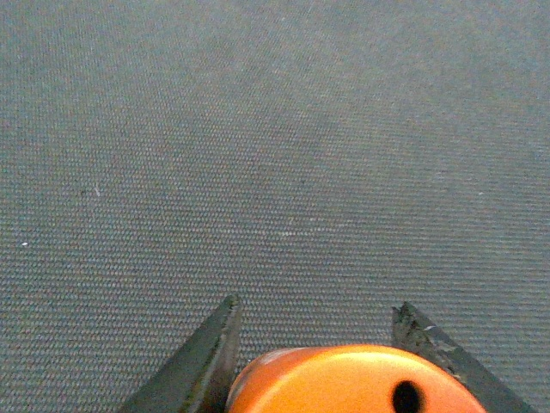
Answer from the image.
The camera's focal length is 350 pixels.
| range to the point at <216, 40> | 7.6 in. |
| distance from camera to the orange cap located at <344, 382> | 2.3 in. |
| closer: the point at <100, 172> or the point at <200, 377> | The point at <200, 377>. |
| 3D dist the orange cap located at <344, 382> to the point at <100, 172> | 5.7 in. |
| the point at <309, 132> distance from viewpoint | 6.8 in. |
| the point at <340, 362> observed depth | 2.3 in. |
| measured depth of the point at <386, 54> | 7.9 in. |
